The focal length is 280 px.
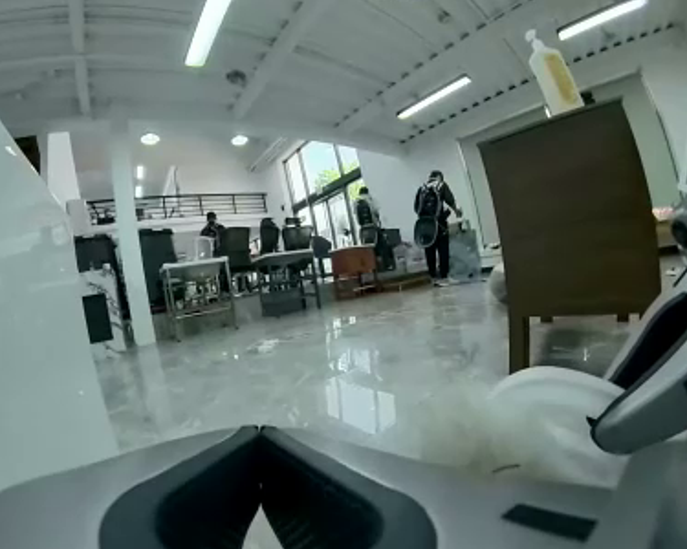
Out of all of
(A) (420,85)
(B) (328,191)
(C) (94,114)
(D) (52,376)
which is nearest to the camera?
(D) (52,376)

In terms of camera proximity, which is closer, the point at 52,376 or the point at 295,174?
the point at 52,376

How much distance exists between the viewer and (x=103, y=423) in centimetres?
24.4

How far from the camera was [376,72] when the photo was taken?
11.149 ft

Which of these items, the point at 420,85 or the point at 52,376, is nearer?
the point at 52,376

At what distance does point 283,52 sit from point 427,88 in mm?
2492

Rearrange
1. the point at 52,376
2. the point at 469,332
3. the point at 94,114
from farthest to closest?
the point at 94,114 → the point at 469,332 → the point at 52,376

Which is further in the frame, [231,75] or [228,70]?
[228,70]

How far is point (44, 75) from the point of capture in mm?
1374

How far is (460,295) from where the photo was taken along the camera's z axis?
3051 mm

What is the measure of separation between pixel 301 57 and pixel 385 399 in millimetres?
3530

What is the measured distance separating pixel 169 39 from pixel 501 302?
3761 millimetres

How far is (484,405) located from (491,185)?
0.68 m

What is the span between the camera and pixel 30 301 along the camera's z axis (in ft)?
0.42

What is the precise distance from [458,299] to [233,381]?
232.6 centimetres

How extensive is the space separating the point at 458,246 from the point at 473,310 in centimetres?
328.8

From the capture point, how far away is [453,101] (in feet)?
14.74

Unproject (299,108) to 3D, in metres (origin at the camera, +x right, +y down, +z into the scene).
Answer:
(-0.534, -2.506, 3.851)

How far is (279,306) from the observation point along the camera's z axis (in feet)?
11.87

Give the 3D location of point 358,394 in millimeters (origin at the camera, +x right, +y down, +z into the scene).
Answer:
(65, 414, 938)

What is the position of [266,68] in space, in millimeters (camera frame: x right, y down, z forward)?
(-700, -2310, 2624)

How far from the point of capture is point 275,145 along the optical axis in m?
5.38

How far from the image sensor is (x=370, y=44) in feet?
9.33
